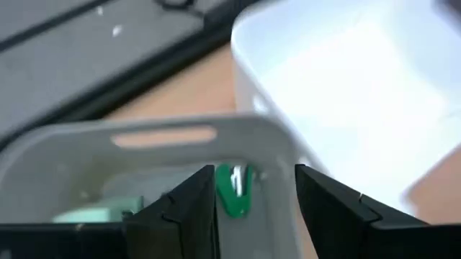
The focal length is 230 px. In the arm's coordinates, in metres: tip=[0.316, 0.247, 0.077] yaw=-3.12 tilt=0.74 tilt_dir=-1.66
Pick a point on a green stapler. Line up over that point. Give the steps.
Green stapler: pixel (236, 191)
Where the gripper would land: (238, 191)
Offset right in the picture: about -0.001 m
Offset up in the picture: about 0.000 m
Picture right, in the arm's axes = (cos(yaw), sin(yaw)) = (cos(-3.12), sin(-3.12)) = (-1.000, -0.022)
Picture up, in the arm's axes = (-sin(yaw), cos(yaw)) = (0.022, -1.000)
Move = offset right * picture right + offset up * picture up = -0.001 * (-1.000, -0.022) + 0.000 * (0.022, -1.000) = (0.001, 0.000) m
Target = tip + move = (0.316, 0.247) + (0.001, 0.000) = (0.317, 0.247) m
Length of the move = sqrt(0.001^2 + 0.000^2) = 0.001 m
Lined up already (within 0.02 m)? 0.001 < 0.02, so yes
